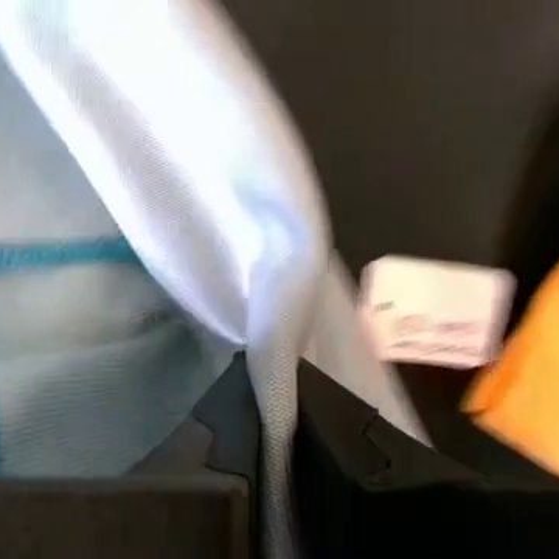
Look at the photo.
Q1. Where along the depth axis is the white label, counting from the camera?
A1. 188 mm

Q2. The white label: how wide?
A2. 39 mm

